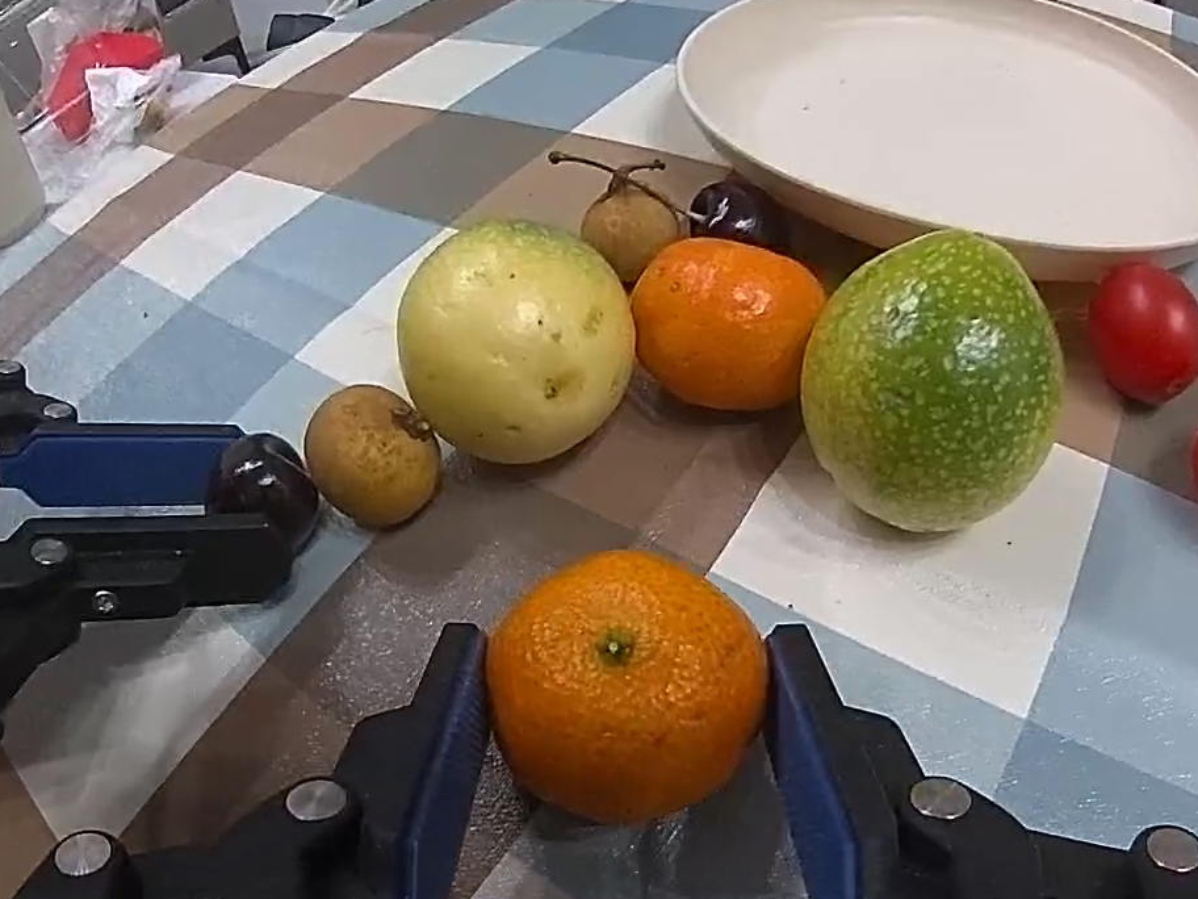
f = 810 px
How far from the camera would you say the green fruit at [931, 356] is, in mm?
I'd say 129 mm.
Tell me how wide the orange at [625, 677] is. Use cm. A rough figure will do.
Just about 4 cm.
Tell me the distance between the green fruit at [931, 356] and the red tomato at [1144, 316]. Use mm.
Roughly 80 mm in a straight line.
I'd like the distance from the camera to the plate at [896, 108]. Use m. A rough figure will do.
About 0.27 m from the camera.
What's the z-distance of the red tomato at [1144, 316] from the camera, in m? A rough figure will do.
Around 0.16 m.
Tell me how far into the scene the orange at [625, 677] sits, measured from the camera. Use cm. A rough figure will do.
Maybe 11 cm.
